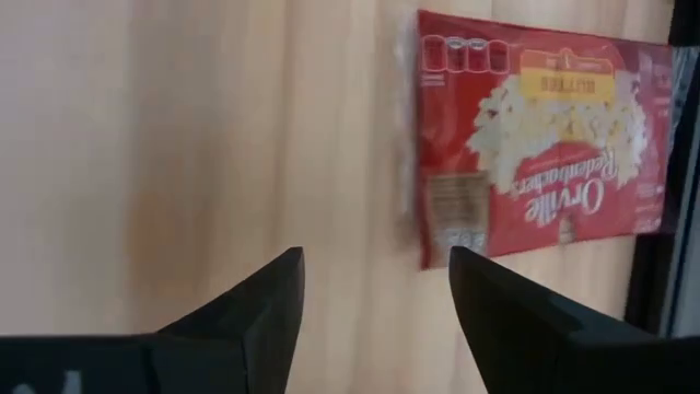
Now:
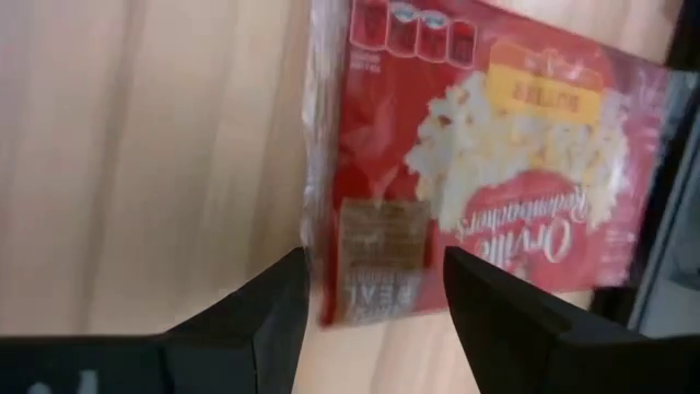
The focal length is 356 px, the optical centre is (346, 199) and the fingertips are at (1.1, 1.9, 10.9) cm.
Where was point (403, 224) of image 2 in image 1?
[471, 190]
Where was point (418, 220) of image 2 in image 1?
[481, 186]
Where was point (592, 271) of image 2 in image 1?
[627, 220]
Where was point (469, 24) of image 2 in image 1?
[502, 42]
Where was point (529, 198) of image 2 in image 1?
[565, 163]
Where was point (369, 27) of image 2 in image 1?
[433, 57]
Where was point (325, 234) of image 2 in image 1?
[418, 201]
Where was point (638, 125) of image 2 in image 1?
[650, 96]
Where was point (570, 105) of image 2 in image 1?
[588, 88]
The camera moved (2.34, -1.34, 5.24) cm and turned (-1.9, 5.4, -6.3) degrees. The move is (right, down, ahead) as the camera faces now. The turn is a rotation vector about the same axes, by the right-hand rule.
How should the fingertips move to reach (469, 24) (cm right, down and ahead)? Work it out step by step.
Match in image 1: (502, 42)
Lens distortion: small
Corrected for the turn = (502, 42) rotated by (1.9, -5.4, 6.3) degrees = (482, 50)
Disparity in y = 50 − 24 = 26 px
Pixels from centre = 50 − 199 = -149 px
Depth = (focal length × move down − pixels from centre × move ahead) / disparity = (356 × (-1.34) − (-149) × 5.24) / 26 = (-477.04 − (-780.76)) / 26 = 303.72 / 26 = 11.7 cm
Right of the camera = (x − centre x) × depth / focal length = (469 − 346) × 11.7 / 356 = 4.0 cm
Down from the camera = (y − centre y) × depth / focal length = (24 − 199) × 11.7 / 356 = -5.8 cm
Offset = (right, down, depth) − fingertips = (4.0, -5.8, 11.7) − (1.1, 1.9, 10.9) = (2.9, -7.7, 0.8) cm
If I closed now, would that point be between the fingertips? no
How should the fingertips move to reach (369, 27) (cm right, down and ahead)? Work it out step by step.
Match in image 1: (433, 57)
Lens distortion: small
Corrected for the turn = (433, 57) rotated by (1.9, -5.4, 6.3) degrees = (415, 55)
Disparity in x = 415 − 369 = 46 px
Pixels from centre = 415 − 346 = 69 px
Depth = (focal length × move right − pixels from centre × move ahead) / disparity = (356 × 2.34 − 69 × 5.24) / 46 = (833.04 − 361.56) / 46 = 471.48 / 46 = 10.2 cm
Right of the camera = (x − centre x) × depth / focal length = (369 − 346) × 10.2 / 356 = 0.7 cm
Down from the camera = (y − centre y) × depth / focal length = (27 − 199) × 10.2 / 356 = -4.9 cm
Offset = (right, down, depth) − fingertips = (0.7, -4.9, 10.2) − (1.1, 1.9, 10.9) = (-0.4, -6.8, -0.7) cm
If I closed now, would that point be between the fingertips? no
